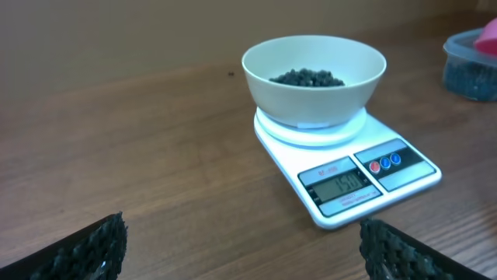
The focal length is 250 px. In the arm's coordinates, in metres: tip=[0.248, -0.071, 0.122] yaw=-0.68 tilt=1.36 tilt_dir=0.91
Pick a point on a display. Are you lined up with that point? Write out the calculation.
Display: pixel (344, 183)
Going straight down, the gripper lands: below the image
Offset right in the image: about 0.089 m
Offset up in the image: about 0.122 m
Image right, in the arm's axes = (cos(yaw), sin(yaw)) = (cos(-0.68), sin(-0.68)) = (0.778, -0.629)
Image up, in the arm's axes = (-sin(yaw), cos(yaw)) = (0.629, 0.778)
Move = offset right * image right + offset up * image up = 0.089 * (0.778, -0.629) + 0.122 * (0.629, 0.778) = (0.146, 0.039) m
New position = tip + move = (0.248, -0.071) + (0.146, 0.039) = (0.394, -0.032) m
Distance to move = sqrt(0.146^2 + 0.039^2) = 0.151 m
Lined up (within 0.02 m)? 0.151 >= 0.02, so no
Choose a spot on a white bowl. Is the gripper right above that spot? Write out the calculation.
White bowl: pixel (304, 107)
Going straight down, the gripper lands: below the image
Offset right in the image: about 0.054 m
Offset up in the image: about 0.172 m
Image right, in the arm's axes = (cos(yaw), sin(yaw)) = (cos(-0.68), sin(-0.68)) = (0.778, -0.629)
Image up, in the arm's axes = (-sin(yaw), cos(yaw)) = (0.629, 0.778)
Move = offset right * image right + offset up * image up = 0.054 * (0.778, -0.629) + 0.172 * (0.629, 0.778) = (0.150, 0.100) m
New position = tip + move = (0.248, -0.071) + (0.150, 0.100) = (0.398, 0.029) m
Distance to move = sqrt(0.150^2 + 0.100^2) = 0.180 m
Lined up (within 0.02 m)? 0.180 >= 0.02, so no
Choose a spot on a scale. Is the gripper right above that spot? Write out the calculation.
Scale: pixel (352, 167)
Going straight down, the gripper lands: below the image
Offset right in the image: about 0.103 m
Offset up in the image: about 0.141 m
Image right, in the arm's axes = (cos(yaw), sin(yaw)) = (cos(-0.68), sin(-0.68)) = (0.778, -0.629)
Image up, in the arm's axes = (-sin(yaw), cos(yaw)) = (0.629, 0.778)
Move = offset right * image right + offset up * image up = 0.103 * (0.778, -0.629) + 0.141 * (0.629, 0.778) = (0.169, 0.045) m
New position = tip + move = (0.248, -0.071) + (0.169, 0.045) = (0.417, -0.026) m
Distance to move = sqrt(0.169^2 + 0.045^2) = 0.175 m
Lined up (within 0.02 m)? 0.175 >= 0.02, so no
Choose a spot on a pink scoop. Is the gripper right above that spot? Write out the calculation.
Pink scoop: pixel (485, 43)
Going straight down, the gripper lands: below the image
Offset right in the image: about 0.306 m
Offset up in the image: about 0.283 m
Image right, in the arm's axes = (cos(yaw), sin(yaw)) = (cos(-0.68), sin(-0.68)) = (0.778, -0.629)
Image up, in the arm's axes = (-sin(yaw), cos(yaw)) = (0.629, 0.778)
Move = offset right * image right + offset up * image up = 0.306 * (0.778, -0.629) + 0.283 * (0.629, 0.778) = (0.416, 0.028) m
New position = tip + move = (0.248, -0.071) + (0.416, 0.028) = (0.664, -0.043) m
Distance to move = sqrt(0.416^2 + 0.028^2) = 0.417 m
Lined up (within 0.02 m)? 0.417 >= 0.02, so no
